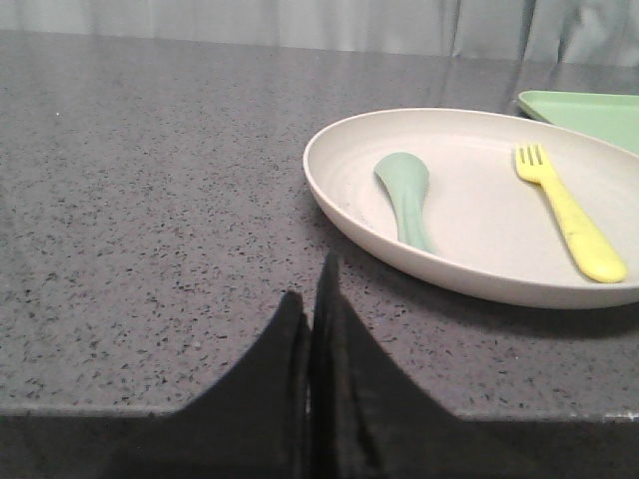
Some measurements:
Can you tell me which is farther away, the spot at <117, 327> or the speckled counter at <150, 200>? the speckled counter at <150, 200>
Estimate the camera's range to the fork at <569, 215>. 28.7 cm
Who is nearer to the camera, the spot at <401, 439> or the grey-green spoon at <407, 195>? the spot at <401, 439>
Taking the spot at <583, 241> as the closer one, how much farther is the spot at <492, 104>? 26.8 cm
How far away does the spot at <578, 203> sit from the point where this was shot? 31.8 cm
